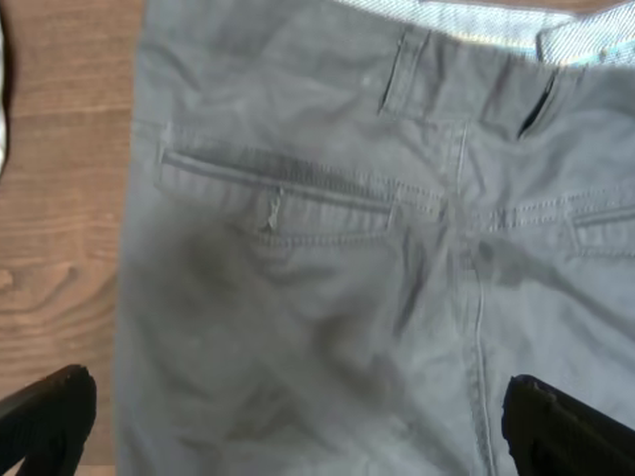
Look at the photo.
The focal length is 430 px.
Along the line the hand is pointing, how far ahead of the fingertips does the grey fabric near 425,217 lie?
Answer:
roughly 16.2 cm
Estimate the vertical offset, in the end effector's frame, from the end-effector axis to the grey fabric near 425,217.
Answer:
2.7 cm down
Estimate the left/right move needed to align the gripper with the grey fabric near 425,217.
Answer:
7.3 cm to the right
